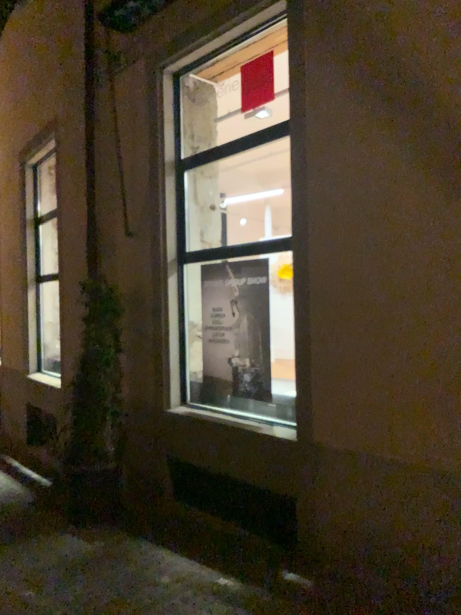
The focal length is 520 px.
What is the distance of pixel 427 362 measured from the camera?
2.79 m

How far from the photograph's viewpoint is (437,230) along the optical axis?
9.02 ft

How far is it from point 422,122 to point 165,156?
253 cm

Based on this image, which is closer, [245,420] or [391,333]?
[391,333]

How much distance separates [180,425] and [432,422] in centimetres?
232

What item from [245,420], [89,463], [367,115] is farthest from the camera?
[89,463]

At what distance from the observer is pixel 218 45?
4.13 meters

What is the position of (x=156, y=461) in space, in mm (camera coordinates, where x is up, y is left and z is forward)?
(-1437, 658, 4621)

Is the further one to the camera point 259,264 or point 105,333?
point 105,333

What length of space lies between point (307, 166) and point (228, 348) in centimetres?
167

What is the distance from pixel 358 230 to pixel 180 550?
2.60 m

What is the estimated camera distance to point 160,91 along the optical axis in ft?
15.5

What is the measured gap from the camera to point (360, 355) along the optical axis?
3113mm

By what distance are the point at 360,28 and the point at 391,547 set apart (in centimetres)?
305

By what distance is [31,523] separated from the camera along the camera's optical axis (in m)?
4.32

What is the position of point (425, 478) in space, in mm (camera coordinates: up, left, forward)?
(-965, -1065, 2809)

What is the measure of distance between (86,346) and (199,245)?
1.37m

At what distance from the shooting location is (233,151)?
4.24 metres

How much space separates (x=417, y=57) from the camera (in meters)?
2.83

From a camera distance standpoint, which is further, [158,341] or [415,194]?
[158,341]

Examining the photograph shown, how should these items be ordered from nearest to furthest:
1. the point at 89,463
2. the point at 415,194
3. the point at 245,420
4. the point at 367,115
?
the point at 415,194 < the point at 367,115 < the point at 245,420 < the point at 89,463

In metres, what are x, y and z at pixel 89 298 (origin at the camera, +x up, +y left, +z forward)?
(0.03, 1.28, 4.70)

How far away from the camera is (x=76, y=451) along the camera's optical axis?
180 inches
